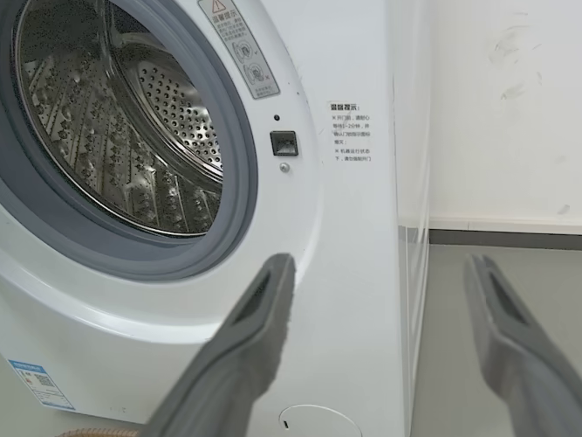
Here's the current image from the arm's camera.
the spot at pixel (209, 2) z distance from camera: 0.346m
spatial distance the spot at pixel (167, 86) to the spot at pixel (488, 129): 0.640m
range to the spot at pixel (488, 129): 0.868m
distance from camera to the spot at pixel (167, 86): 0.855m
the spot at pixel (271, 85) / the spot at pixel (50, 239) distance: 0.355m
